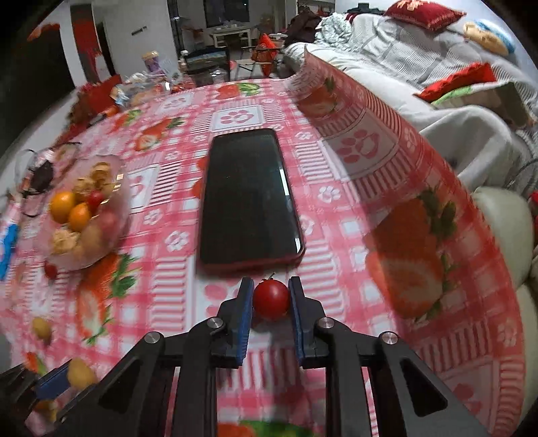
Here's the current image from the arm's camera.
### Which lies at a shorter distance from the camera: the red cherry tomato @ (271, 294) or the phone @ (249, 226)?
The red cherry tomato, by the look of it.

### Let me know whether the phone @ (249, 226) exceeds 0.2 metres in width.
No.

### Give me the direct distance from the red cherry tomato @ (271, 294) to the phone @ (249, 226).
Around 54 millimetres.

